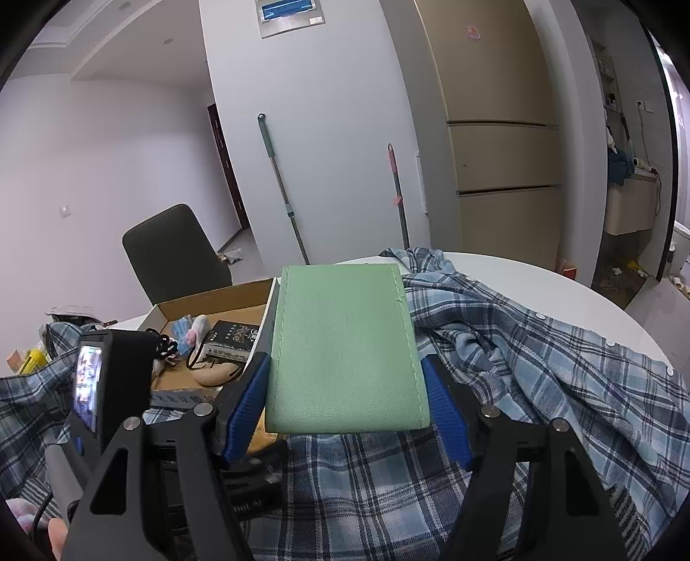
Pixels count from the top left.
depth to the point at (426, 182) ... 122 cm
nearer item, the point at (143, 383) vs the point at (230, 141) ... the point at (143, 383)
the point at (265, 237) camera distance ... 143 cm
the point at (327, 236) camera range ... 143 cm
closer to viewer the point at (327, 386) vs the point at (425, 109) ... the point at (327, 386)
